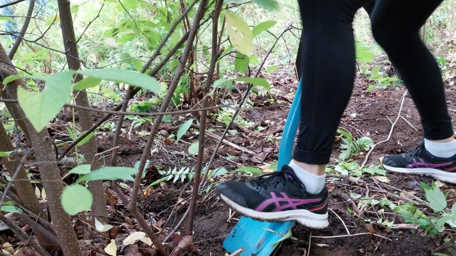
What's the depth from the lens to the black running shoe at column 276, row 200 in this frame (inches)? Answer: 41.2 inches
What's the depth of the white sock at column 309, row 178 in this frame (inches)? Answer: 41.6 inches
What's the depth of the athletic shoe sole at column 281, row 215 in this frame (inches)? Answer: 40.9 inches
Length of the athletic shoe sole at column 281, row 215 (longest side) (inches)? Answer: 10.3 inches
